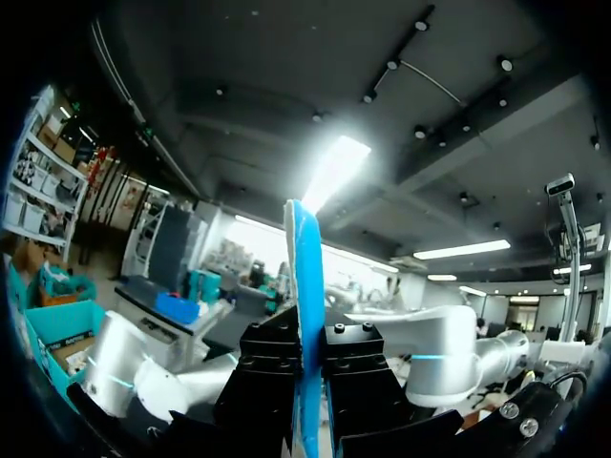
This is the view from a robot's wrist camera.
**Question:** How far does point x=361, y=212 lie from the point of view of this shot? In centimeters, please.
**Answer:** That's 359.7 cm.

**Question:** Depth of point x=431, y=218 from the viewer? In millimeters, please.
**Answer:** 3407 mm from the camera.

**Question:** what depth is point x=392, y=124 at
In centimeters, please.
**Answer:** Approximately 198.1 cm.

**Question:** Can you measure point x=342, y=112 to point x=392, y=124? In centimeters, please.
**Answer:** 62.4 cm

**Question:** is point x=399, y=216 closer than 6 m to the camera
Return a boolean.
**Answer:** true

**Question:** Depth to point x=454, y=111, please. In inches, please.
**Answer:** Maybe 54.5 in.

